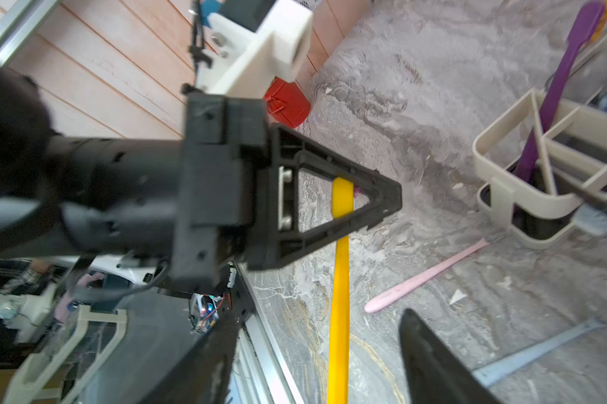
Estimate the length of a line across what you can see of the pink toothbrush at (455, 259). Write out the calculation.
Actual span ~ 18.9 cm
Opposite edges: (365, 310), (505, 232)
Span in the image = sqrt((505 - 365)**2 + (310 - 232)**2) = 160 px
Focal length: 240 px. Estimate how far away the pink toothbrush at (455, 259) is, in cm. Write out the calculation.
Distance from the camera = focal length * actual span / span in the image = 240 * 18.9 / 160 = 28.4 cm
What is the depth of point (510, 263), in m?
0.255
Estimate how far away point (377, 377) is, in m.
0.276
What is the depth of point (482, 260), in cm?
26.9
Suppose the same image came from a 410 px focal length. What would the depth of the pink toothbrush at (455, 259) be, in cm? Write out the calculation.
Distance from the camera = focal length * actual span / span in the image = 410 * 18.9 / 160 = 48.4 cm
